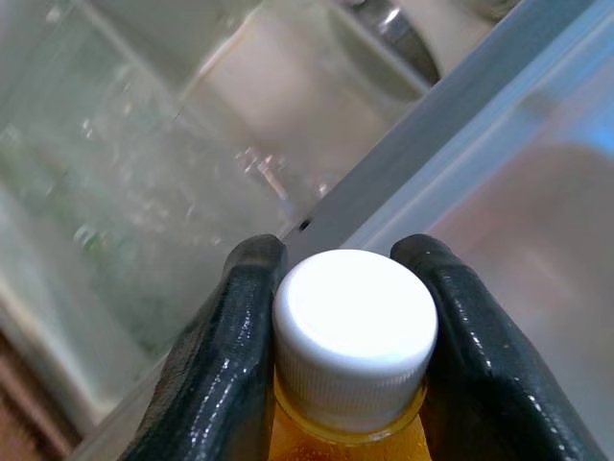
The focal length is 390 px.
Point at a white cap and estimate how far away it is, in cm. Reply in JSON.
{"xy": [355, 317], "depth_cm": 6.4}
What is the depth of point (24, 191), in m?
0.458
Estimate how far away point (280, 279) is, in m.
0.077
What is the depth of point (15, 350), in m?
0.355
